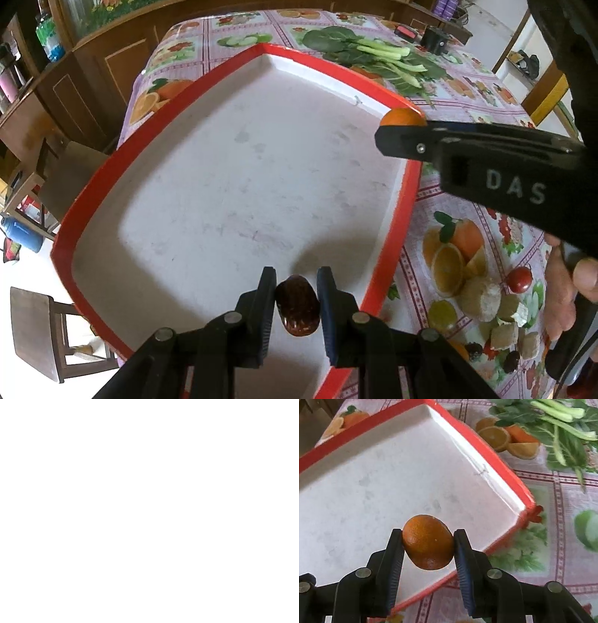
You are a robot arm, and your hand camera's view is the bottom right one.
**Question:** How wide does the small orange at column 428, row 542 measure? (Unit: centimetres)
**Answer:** 2.8

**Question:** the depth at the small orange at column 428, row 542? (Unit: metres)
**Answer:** 0.104

